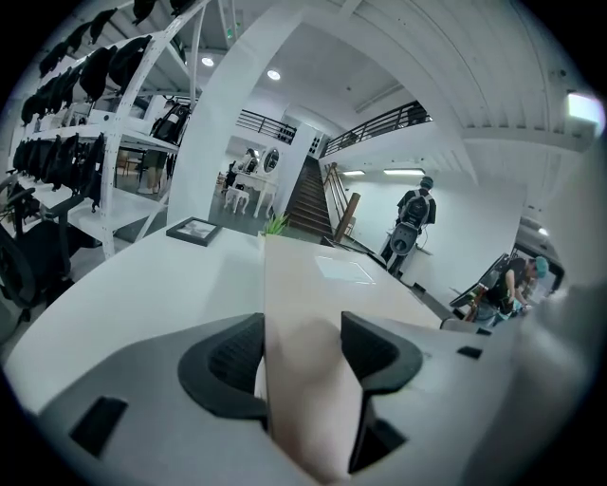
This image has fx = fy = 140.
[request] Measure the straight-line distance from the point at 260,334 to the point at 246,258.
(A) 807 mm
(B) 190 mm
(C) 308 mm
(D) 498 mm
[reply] C
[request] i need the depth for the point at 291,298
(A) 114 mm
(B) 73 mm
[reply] A
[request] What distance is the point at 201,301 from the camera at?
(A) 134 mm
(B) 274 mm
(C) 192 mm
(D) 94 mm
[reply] C
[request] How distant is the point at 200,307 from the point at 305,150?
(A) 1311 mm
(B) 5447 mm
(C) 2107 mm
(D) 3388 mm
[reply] D
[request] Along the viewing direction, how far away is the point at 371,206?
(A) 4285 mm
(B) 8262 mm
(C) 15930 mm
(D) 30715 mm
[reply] A
